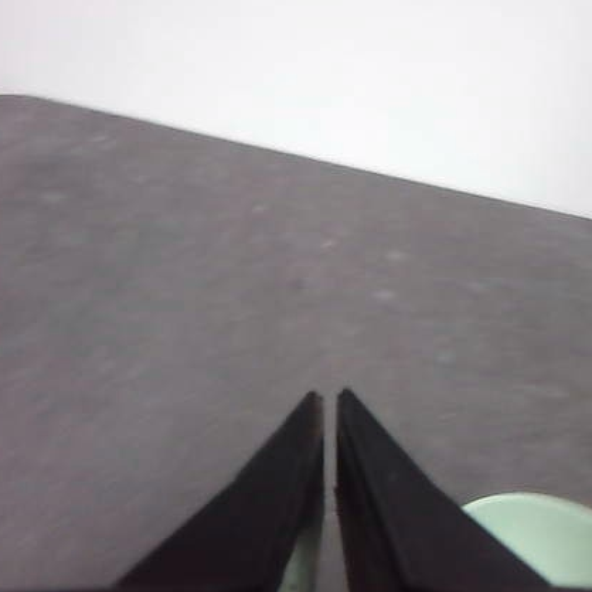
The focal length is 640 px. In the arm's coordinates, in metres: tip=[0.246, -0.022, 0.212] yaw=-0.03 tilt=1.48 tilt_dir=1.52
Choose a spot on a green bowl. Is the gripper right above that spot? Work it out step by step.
Green bowl: at (570, 548)
Where the gripper would land: below the image
Offset right in the image ≈ 0.150 m
Offset up in the image ≈ 0.120 m
Image right, in the arm's axes = (cos(yaw), sin(yaw)) = (cos(-0.03), sin(-0.03)) = (1.000, -0.030)
Image up, in the arm's axes = (-sin(yaw), cos(yaw)) = (0.030, 1.000)
Move = offset right · image right + offset up · image up = 0.150 · (1.000, -0.030) + 0.120 · (0.030, 1.000) = (0.154, 0.115) m
Target = tip + move = (0.246, -0.022) + (0.154, 0.115) = (0.400, 0.093) m
Distance to move = √(0.154² + 0.115²) = 0.192 m
Lined up (within 0.02 m)? 0.192 ≥ 0.02, so no
